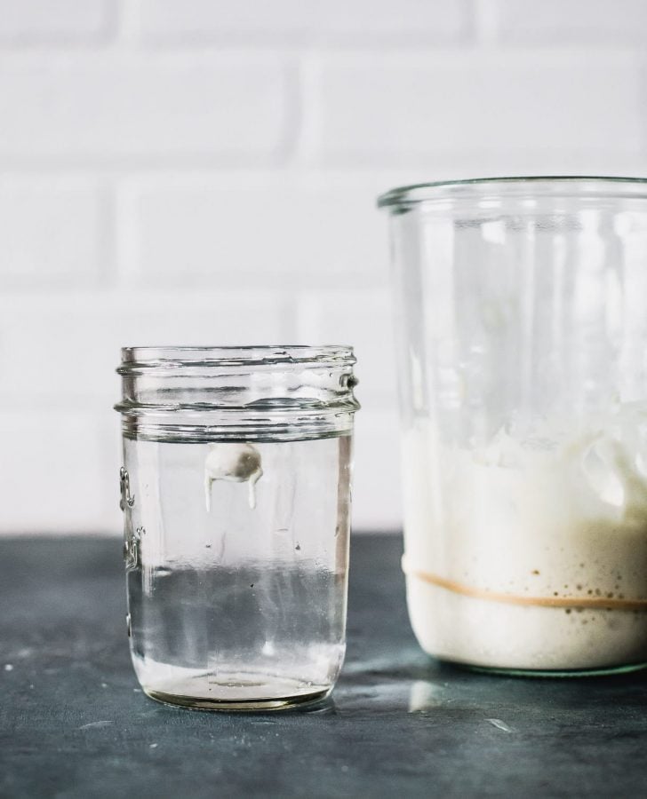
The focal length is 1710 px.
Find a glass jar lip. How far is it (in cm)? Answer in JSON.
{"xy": [233, 355], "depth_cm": 57.2}
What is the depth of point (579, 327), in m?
0.609
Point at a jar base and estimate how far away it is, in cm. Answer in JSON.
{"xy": [237, 702], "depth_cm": 57.2}
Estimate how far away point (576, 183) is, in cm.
60.5
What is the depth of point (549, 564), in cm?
61.2
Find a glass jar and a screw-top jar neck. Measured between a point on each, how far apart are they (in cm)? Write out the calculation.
Glass jar: pixel (235, 522), depth ~ 57.4 cm
Screw-top jar neck: pixel (237, 392), depth ~ 57.4 cm
Gap in the image plane ~ 4.4 cm
Depth gap = 57.4 - 57.4 = 0.0 cm
Total distance = sqrt(gap in the image plane**2 + depth gap**2) = sqrt(4.4**2 + 0.0**2) = 4.4 cm
